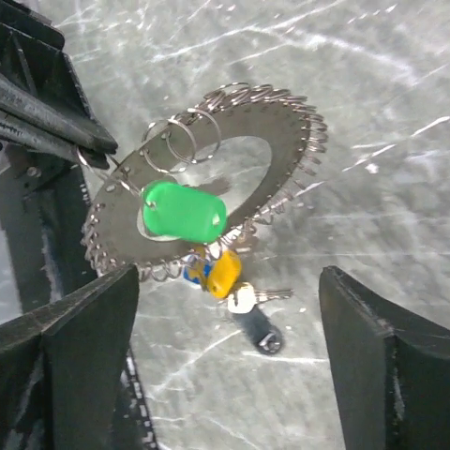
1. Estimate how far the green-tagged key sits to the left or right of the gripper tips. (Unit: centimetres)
left 1.9
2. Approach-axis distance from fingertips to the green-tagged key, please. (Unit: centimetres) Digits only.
2.7
